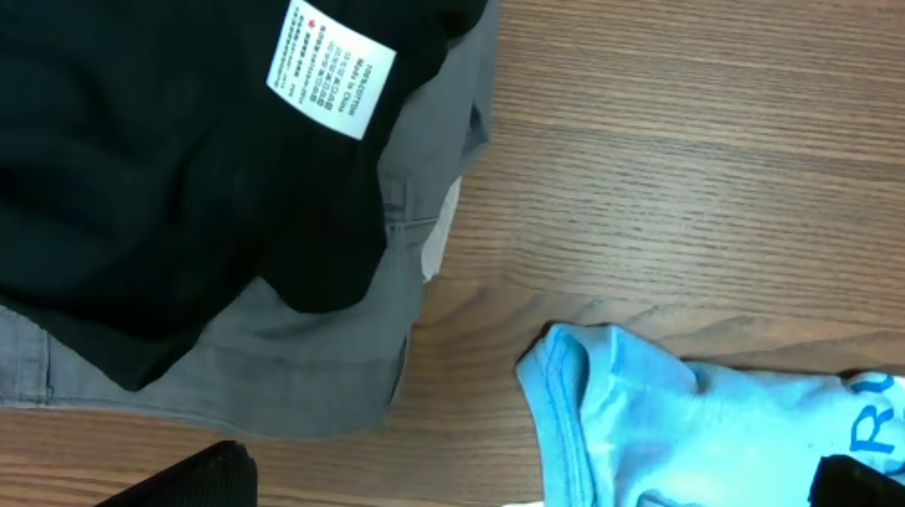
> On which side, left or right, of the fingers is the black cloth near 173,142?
Left.
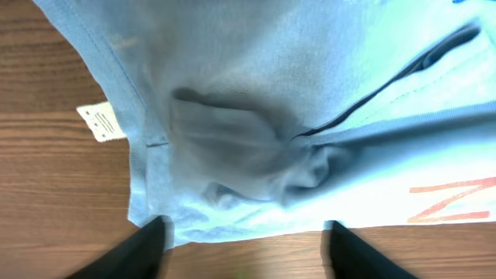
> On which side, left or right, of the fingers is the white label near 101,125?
Left.
